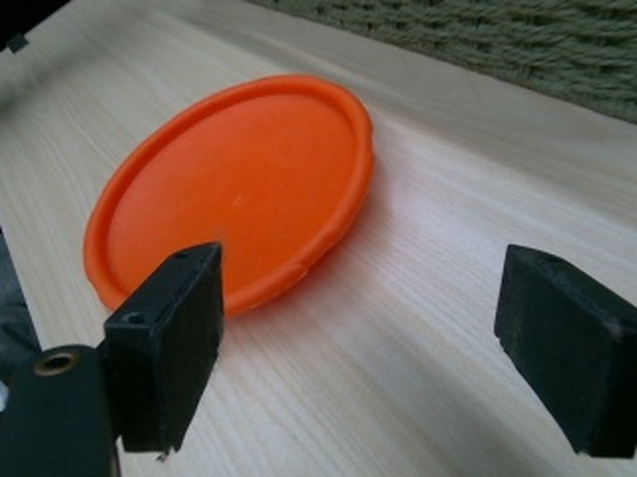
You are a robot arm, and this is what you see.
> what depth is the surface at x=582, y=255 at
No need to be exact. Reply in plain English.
Roughly 149 mm.
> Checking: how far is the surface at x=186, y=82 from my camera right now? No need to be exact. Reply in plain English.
Looks like 314 mm.
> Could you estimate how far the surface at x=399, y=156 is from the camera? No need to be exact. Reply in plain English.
I'd estimate 203 mm.
